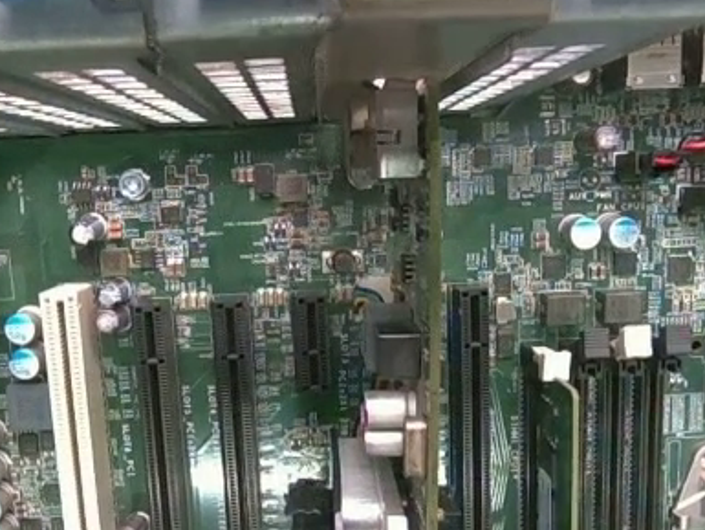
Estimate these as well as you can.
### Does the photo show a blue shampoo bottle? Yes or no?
No.

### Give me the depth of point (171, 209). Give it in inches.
About 7.3 inches.

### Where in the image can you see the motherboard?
(238, 233)

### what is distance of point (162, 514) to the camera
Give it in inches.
About 7.5 inches.

